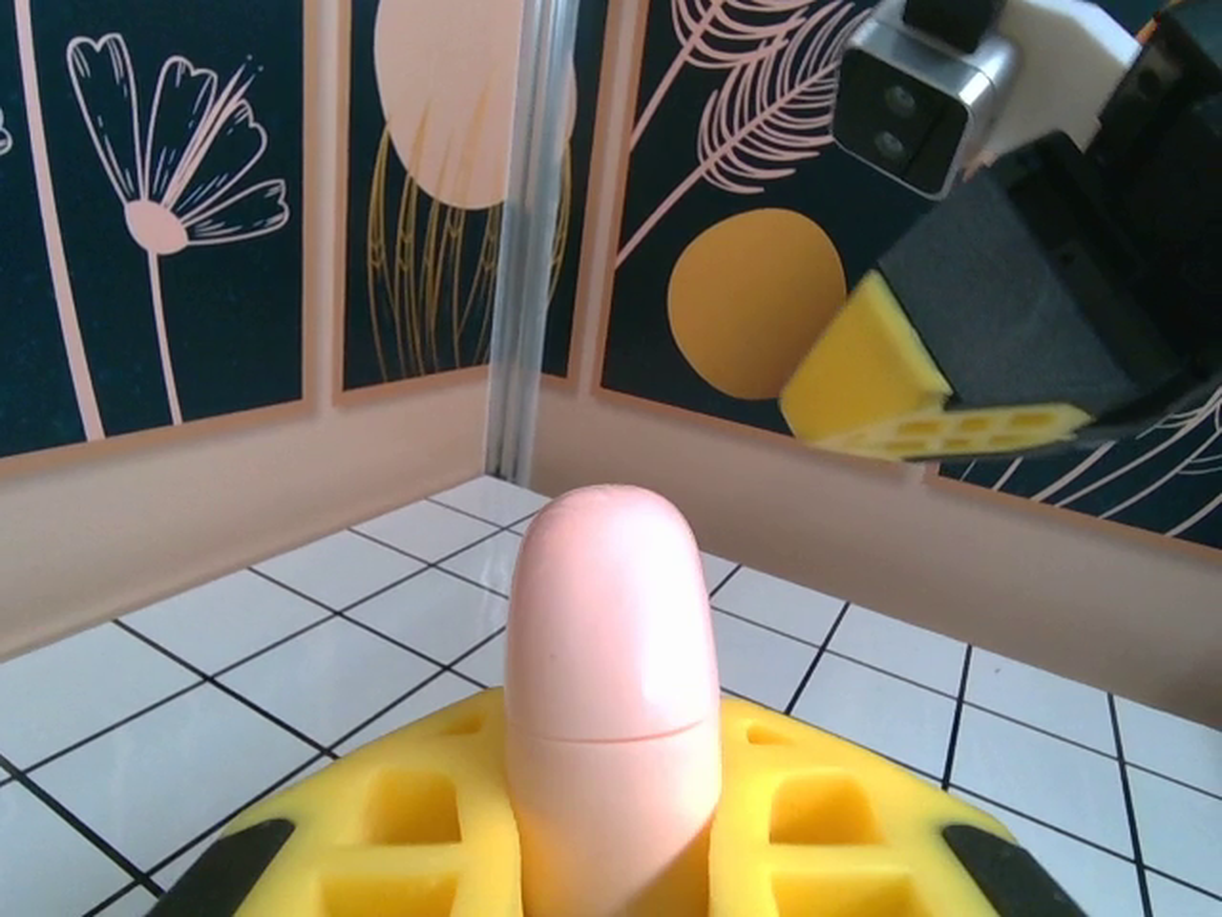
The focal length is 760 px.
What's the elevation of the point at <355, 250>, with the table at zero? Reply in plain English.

Relative to the table, the height of the point at <355, 250> is 233 millimeters.

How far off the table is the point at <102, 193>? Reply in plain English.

The point at <102, 193> is 265 millimeters above the table.

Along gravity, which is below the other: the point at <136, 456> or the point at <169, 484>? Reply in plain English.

The one that's lower is the point at <169, 484>.

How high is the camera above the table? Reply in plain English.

The lens's height over the table is 301 millimeters.

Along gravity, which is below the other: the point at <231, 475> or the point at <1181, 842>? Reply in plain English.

Of the point at <231, 475> and the point at <1181, 842>, the point at <1181, 842> is lower.

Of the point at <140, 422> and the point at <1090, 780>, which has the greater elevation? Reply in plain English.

Of the point at <140, 422> and the point at <1090, 780>, the point at <140, 422> is higher.

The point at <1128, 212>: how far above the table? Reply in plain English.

Relative to the table, the height of the point at <1128, 212> is 313 millimeters.

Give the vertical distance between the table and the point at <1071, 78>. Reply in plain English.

The point at <1071, 78> is 344 millimeters above the table.

